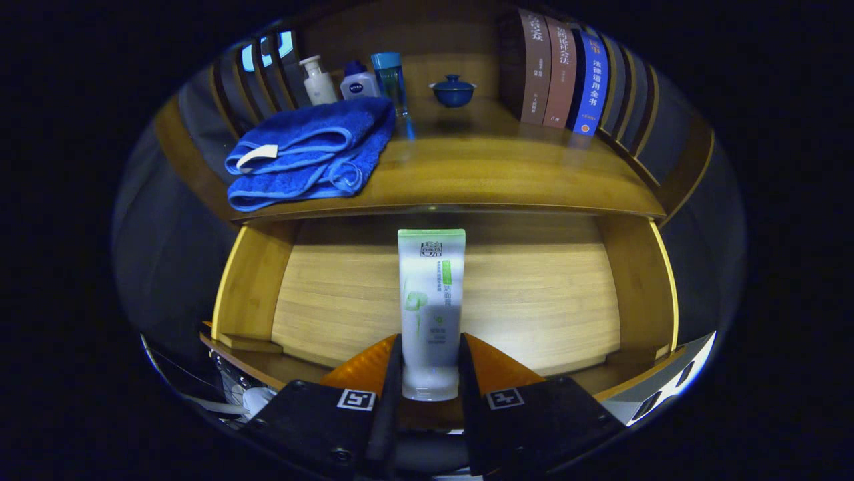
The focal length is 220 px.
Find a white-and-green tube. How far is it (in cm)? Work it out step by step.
Location: (430, 301)
Endpoints: (401, 315), (460, 315)
Span in pixels = 460 - 401 = 59 px
Actual span: about 3.3 cm
Depth = focal length * actual span / span in pixels = 220 * 3.3 / 59 = 12.3 cm
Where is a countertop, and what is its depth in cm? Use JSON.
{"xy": [480, 173], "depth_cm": 18.6}
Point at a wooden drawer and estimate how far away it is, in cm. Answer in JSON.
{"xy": [253, 280], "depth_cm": 21.3}
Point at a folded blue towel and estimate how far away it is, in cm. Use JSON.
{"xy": [307, 157], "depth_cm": 15.8}
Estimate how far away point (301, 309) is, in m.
0.249
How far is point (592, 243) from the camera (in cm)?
26.9
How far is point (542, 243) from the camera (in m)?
0.276
